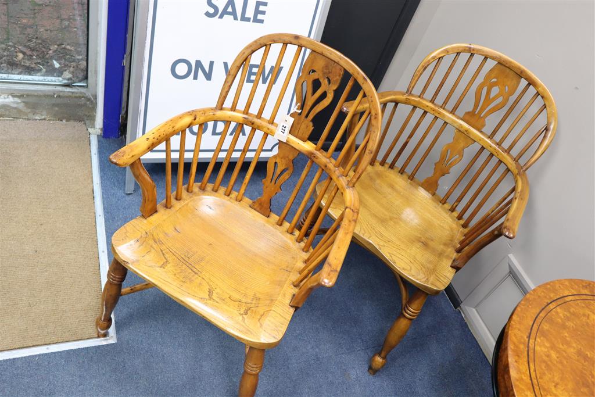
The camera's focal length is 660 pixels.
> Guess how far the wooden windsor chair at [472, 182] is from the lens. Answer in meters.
~1.700 meters
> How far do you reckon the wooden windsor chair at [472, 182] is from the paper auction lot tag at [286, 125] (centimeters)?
~54.8 centimeters
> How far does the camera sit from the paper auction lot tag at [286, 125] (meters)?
~1.455 meters
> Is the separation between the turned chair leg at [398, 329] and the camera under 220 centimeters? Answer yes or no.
yes
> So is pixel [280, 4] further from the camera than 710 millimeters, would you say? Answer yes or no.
yes
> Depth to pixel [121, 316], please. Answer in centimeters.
~168.2 centimeters
